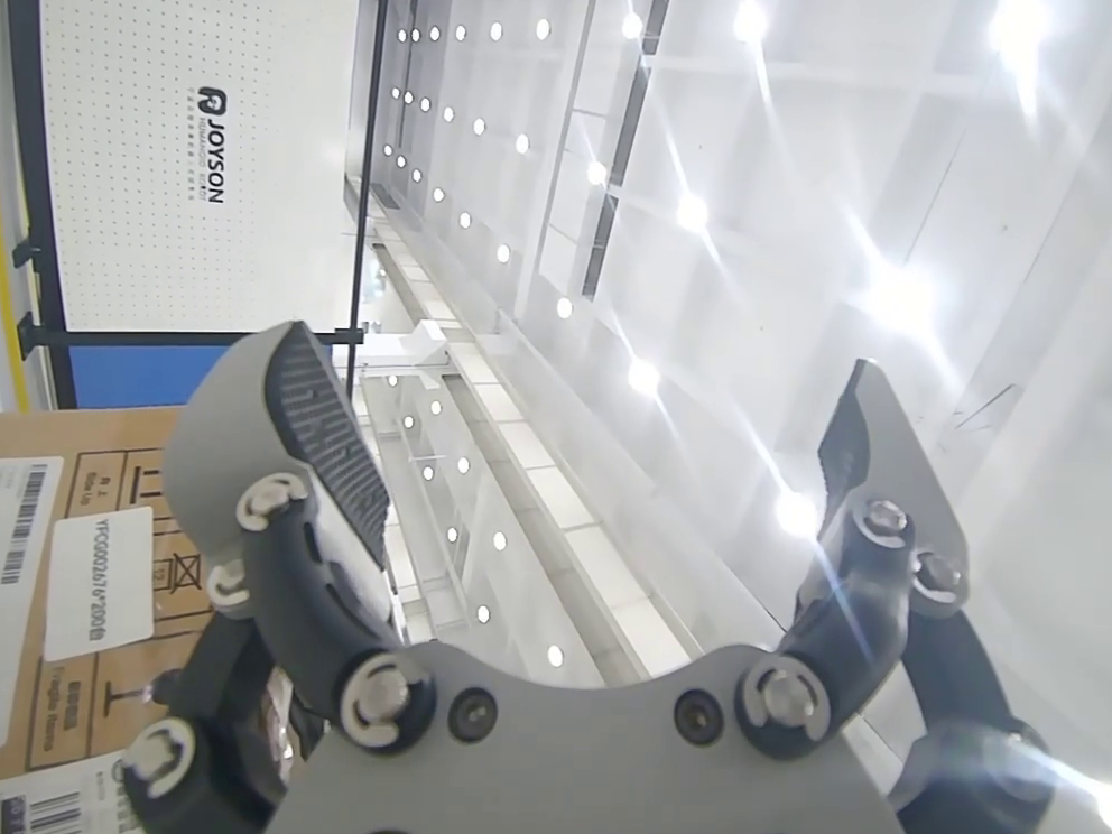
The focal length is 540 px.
Query: Does a 8 cm opening suffice to grasp the white label at [102, 583] across its width?
Result: Yep.
